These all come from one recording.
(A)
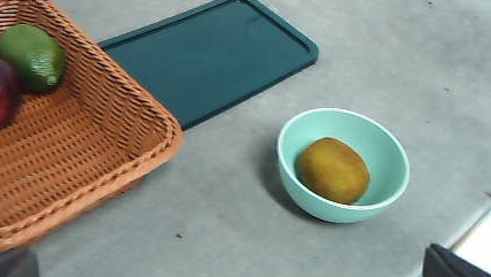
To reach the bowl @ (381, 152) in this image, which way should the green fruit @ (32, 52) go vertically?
down
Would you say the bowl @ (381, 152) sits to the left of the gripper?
No.
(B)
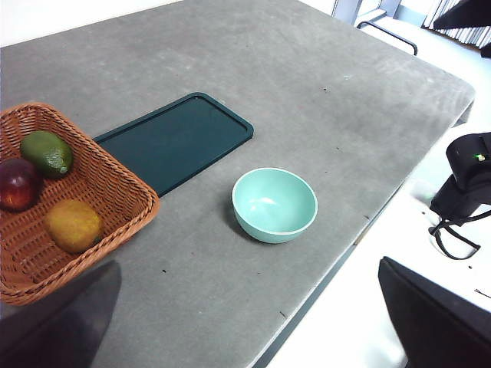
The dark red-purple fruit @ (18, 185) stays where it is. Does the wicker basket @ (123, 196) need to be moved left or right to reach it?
left
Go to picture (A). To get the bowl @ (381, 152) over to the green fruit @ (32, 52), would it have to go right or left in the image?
left
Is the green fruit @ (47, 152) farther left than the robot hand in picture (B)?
Yes.
